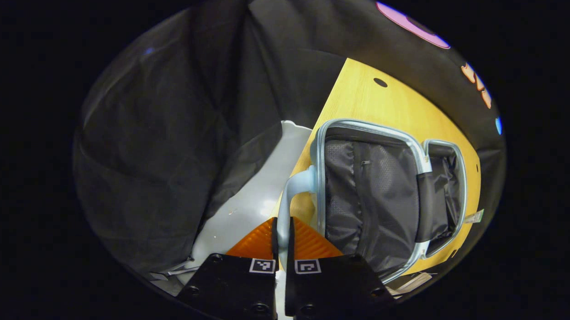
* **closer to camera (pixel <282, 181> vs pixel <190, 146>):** pixel <190, 146>
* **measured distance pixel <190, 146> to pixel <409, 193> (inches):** 24
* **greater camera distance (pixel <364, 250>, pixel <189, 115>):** pixel <189, 115>
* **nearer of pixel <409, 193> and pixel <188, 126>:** pixel <409, 193>
